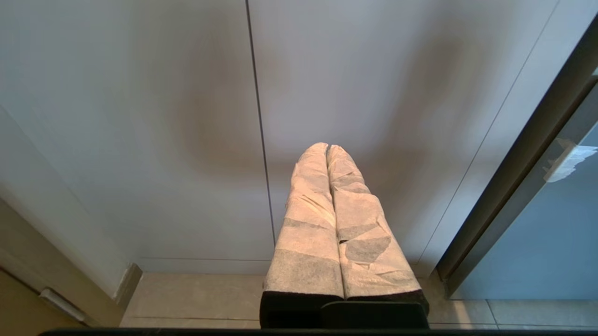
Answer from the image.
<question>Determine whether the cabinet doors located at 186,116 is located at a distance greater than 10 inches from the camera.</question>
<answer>Yes</answer>
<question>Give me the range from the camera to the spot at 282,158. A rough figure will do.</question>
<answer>27 inches</answer>
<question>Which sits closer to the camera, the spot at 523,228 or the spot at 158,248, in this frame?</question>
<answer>The spot at 523,228</answer>
